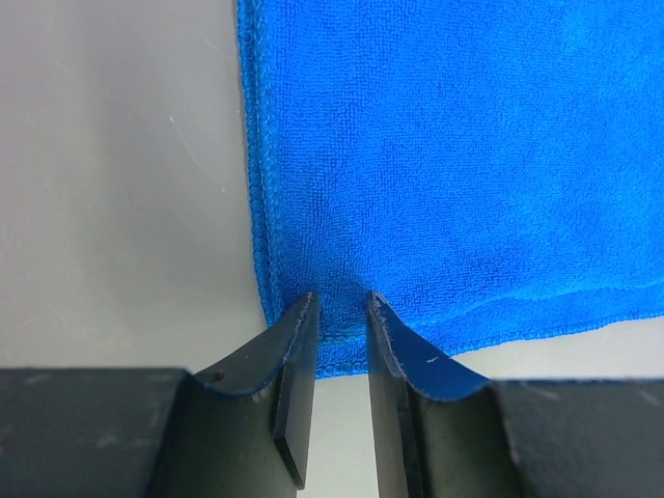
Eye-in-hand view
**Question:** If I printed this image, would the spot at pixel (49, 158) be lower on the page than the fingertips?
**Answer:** No.

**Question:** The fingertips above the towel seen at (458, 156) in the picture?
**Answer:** No.

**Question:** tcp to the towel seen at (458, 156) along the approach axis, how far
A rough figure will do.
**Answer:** Approx. 2 in.

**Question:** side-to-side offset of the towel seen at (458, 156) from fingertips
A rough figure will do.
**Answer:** Right: 2 in.

